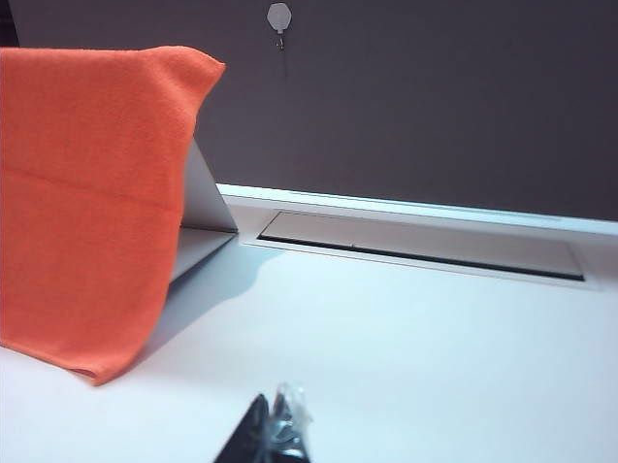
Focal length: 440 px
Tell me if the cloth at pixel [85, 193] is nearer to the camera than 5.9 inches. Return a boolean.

False

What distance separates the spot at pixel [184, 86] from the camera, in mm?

About 358 millimetres.

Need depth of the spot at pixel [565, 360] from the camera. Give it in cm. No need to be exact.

About 35 centimetres.

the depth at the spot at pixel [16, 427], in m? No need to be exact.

About 0.29 metres.

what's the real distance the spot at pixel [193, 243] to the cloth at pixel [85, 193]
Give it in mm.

About 180 millimetres.

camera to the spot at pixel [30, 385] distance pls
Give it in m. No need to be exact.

About 0.33 metres.

